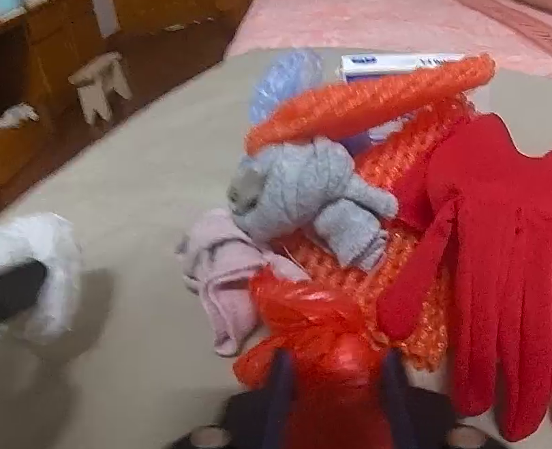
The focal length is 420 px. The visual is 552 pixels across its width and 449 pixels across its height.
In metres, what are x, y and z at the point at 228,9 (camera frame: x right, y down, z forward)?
(-0.433, -1.735, 3.066)

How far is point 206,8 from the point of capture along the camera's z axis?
3303mm

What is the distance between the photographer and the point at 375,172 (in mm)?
192

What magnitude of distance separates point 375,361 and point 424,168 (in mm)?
101

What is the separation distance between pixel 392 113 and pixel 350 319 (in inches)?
4.15

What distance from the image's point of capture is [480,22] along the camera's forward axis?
744 mm

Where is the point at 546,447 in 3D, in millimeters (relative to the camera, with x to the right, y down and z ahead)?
(97, 82, 113)

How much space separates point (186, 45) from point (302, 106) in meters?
3.047

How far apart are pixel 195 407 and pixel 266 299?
0.063m

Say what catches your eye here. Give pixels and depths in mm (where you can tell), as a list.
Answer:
- red plastic bag ball (336, 419): 113 mm
- pink cloth (227, 269): 171 mm
- grey sock roll (309, 201): 162 mm
- orange mesh (377, 99)

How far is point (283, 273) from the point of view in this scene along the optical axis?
165 mm

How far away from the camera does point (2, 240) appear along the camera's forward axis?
6.03 inches

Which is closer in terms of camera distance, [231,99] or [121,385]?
[121,385]

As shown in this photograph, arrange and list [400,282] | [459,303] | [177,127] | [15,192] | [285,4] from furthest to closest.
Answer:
[15,192] > [285,4] > [177,127] > [400,282] > [459,303]

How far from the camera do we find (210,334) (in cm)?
18.8

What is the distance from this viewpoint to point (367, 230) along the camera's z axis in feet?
0.554

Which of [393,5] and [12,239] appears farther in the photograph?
[393,5]

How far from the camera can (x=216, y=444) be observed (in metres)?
0.074
